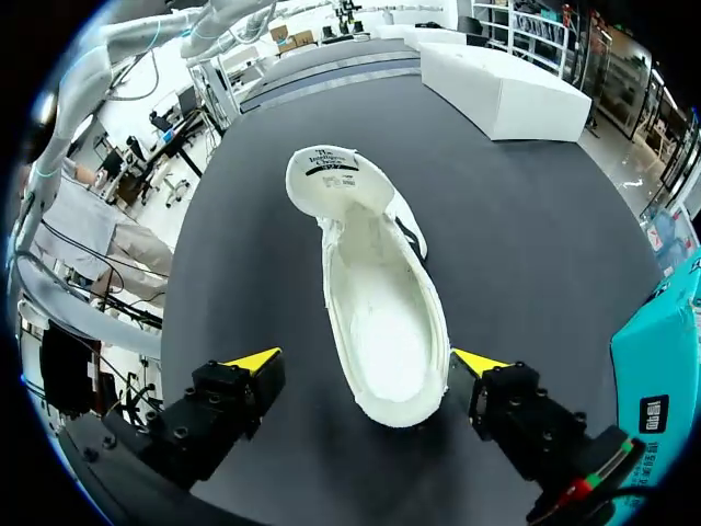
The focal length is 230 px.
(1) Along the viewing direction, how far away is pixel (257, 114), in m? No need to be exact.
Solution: 0.60 meters
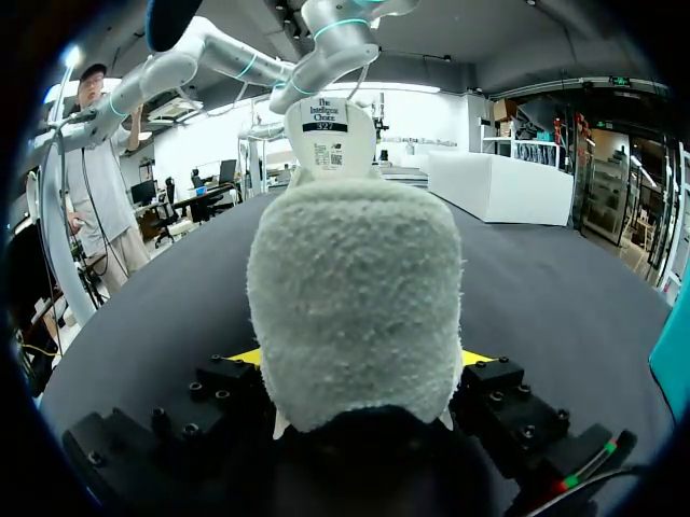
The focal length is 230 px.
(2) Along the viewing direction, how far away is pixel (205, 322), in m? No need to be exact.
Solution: 0.17 meters
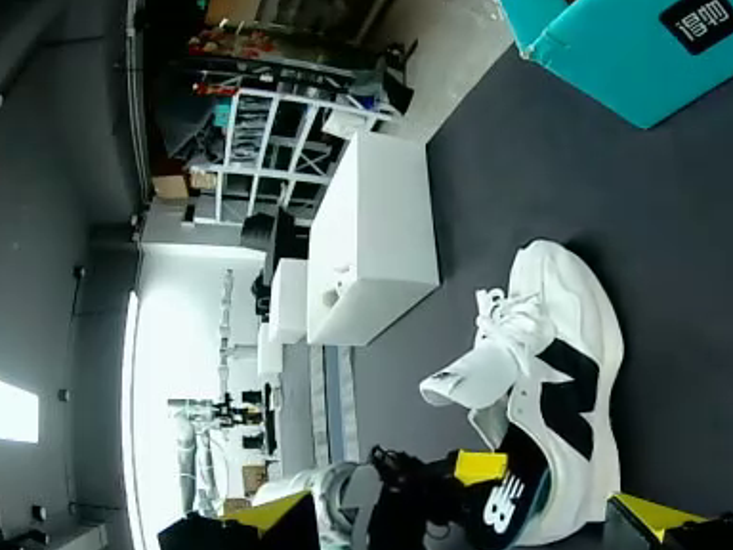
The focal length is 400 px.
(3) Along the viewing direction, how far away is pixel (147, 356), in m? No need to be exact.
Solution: 4.40 meters
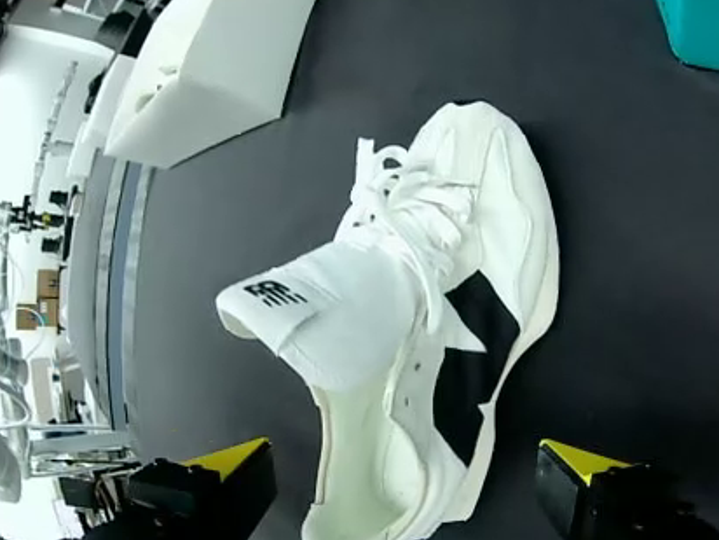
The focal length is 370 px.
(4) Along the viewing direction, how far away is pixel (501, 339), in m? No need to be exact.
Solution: 0.19 meters
